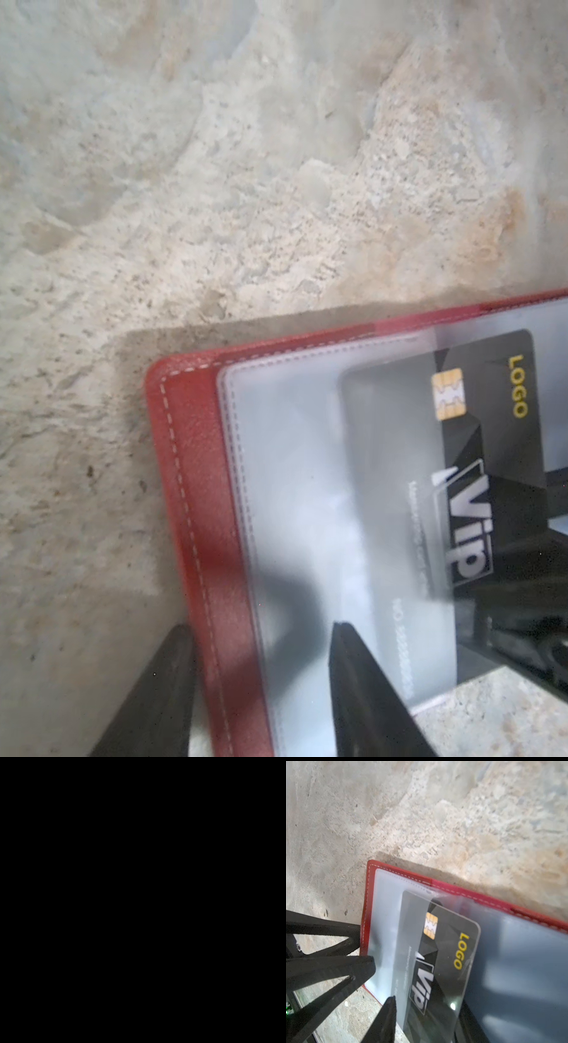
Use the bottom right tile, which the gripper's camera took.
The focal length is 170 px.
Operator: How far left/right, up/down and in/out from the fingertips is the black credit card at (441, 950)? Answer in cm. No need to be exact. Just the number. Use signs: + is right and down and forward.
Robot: +1, -3, +0
